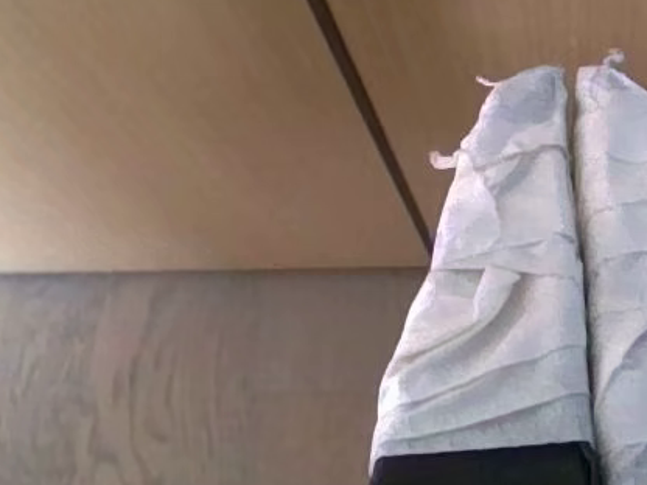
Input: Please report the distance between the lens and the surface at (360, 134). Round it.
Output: 53 cm
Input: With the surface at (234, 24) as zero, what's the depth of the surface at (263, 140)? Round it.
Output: 12 cm
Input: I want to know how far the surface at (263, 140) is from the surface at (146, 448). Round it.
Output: 32 cm
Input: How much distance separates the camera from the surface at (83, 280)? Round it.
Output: 83 cm
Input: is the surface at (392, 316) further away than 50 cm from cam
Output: yep
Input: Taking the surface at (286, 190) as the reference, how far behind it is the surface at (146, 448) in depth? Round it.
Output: 15 cm
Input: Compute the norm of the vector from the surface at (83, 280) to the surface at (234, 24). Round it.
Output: 45 cm
